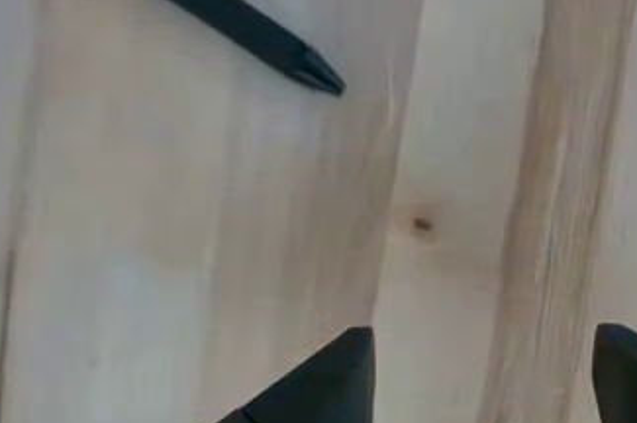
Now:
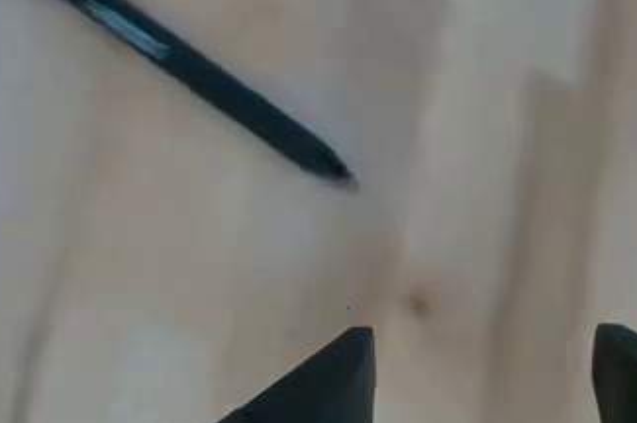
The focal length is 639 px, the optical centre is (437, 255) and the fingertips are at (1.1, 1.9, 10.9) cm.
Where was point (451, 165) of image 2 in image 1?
[454, 66]
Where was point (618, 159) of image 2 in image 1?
out of view
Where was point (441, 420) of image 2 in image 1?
[450, 344]
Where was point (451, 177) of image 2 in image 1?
[454, 80]
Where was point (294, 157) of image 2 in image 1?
[276, 64]
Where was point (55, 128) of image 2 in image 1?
out of view
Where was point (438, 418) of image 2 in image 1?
[446, 343]
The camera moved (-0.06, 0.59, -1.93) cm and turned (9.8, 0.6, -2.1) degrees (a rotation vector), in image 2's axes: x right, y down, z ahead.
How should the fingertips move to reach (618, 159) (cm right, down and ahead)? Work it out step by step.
Same point in image 1: out of view, so can't triangulate
Estimated depth ≈ 19.1 cm
Right of the camera = (x − centre x) × depth / focal length = (618 − 437) × 19.1 / 639 = 5.4 cm
Down from the camera = (y − centre y) × depth / focal length = (159 − 255) × 19.1 / 639 = -2.9 cm
Offset = (right, down, depth) − fingertips = (5.4, -2.9, 19.1) − (1.1, 1.9, 10.9) = (4.3, -4.8, 8.2) cm
Between the fingers? no
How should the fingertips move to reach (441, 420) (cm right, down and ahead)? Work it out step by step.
Same point in image 1: (450, 344)
Lens distortion: small
Without the rotation = (450, 344) rotated by (-9.8, -0.6, 2.1) degrees = (438, 460)
Disparity in y = 460 − 420 = 40 px
Pixels from centre = 460 − 255 = 205 px
Depth = (focal length × move down − pixels from centre × move ahead) / disparity = (639 × 0.59 − 205 × (-1.93)) / 40 = (377.01 − (-395.65)) / 40 = 772.66 / 40 = 19.3 cm
Right of the camera = (x − centre x) × depth / focal length = (441 − 437) × 19.3 / 639 = 0.1 cm
Down from the camera = (y − centre y) × depth / focal length = (420 − 255) × 19.3 / 639 = 5.0 cm
Offset = (right, down, depth) − fingertips = (0.1, 5.0, 19.3) − (1.1, 1.9, 10.9) = (-1.0, 3.1, 8.4) cm
Between the fingers? no
